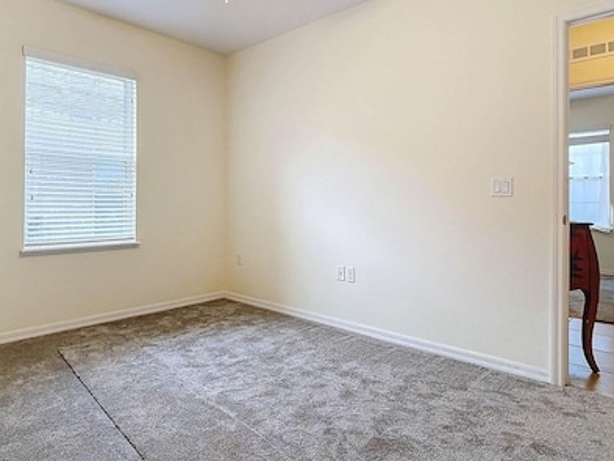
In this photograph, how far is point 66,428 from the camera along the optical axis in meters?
1.98

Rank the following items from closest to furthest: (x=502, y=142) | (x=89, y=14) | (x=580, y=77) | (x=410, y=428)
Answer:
(x=410, y=428) < (x=502, y=142) < (x=89, y=14) < (x=580, y=77)

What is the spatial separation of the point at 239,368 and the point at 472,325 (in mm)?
1594

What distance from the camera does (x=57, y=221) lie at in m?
3.35

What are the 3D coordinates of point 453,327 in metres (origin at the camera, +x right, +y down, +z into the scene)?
(1.00, 0.66, 3.13)

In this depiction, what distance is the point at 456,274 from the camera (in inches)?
122

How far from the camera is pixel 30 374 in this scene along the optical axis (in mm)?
2555

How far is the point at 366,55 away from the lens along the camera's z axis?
3.44 m

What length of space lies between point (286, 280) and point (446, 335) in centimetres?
158

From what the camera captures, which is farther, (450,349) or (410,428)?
(450,349)

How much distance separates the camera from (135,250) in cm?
390

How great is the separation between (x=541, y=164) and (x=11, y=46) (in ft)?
12.6

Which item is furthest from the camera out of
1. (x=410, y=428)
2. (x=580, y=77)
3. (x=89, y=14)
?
(x=580, y=77)

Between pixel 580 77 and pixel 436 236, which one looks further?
pixel 580 77

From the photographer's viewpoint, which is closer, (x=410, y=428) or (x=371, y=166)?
(x=410, y=428)

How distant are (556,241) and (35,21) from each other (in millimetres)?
4040

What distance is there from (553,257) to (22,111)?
3861 millimetres

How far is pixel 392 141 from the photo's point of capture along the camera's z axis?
3358 mm

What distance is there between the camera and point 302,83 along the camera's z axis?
154 inches

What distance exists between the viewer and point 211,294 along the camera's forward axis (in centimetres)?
463

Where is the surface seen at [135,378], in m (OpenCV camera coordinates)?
(-1.06, 0.89, 2.56)

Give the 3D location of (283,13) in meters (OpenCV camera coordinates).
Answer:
(-0.21, -1.90, 3.54)

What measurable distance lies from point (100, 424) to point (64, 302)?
1.75 m
